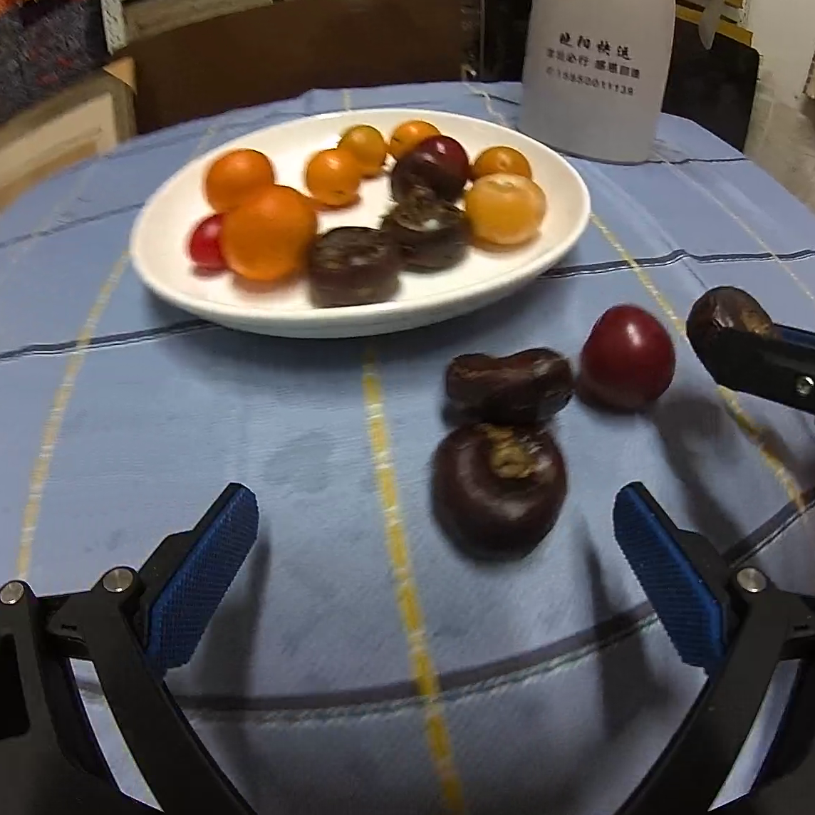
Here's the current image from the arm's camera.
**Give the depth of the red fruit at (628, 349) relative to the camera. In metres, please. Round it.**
Maybe 0.15 metres.

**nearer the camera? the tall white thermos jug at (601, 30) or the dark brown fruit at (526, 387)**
The dark brown fruit is closest.

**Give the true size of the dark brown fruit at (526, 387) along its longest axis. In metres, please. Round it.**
close to 0.04 metres

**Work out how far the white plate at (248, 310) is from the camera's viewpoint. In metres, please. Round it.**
I'd say 0.14 metres.

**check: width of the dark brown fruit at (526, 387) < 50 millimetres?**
Yes

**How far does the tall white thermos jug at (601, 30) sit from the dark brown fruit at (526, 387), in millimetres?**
I get 328 millimetres.

